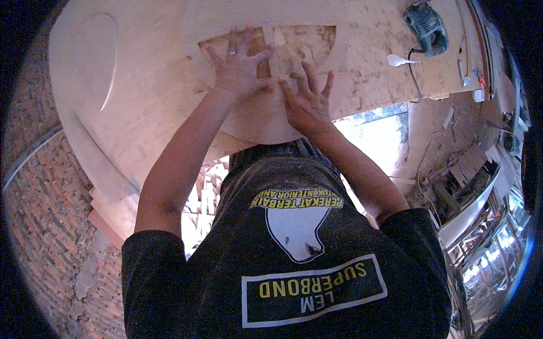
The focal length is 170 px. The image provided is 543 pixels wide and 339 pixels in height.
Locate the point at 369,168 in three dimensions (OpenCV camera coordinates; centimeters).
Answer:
(20.0, -0.5, 30.7)

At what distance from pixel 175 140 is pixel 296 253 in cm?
24.1

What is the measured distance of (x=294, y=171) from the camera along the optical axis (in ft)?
0.91

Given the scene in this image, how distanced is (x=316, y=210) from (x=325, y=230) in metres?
0.03

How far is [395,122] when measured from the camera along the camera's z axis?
3.970 feet

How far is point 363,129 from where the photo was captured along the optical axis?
126.4cm

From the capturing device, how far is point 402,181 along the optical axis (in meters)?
1.45

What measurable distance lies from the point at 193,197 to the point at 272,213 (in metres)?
1.46

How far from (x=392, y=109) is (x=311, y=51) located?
4.113ft

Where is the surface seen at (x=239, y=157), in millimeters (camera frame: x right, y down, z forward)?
(-91, -41, 516)

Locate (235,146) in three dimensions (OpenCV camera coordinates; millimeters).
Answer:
(-94, -67, 467)

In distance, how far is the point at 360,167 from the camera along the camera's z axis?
313 mm

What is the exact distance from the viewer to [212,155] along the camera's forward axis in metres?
0.48

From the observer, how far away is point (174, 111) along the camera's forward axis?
39.9cm

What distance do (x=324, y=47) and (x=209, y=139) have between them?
0.35m

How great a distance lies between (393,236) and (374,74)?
0.41 meters

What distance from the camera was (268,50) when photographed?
318 mm

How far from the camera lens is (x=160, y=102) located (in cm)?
37.0
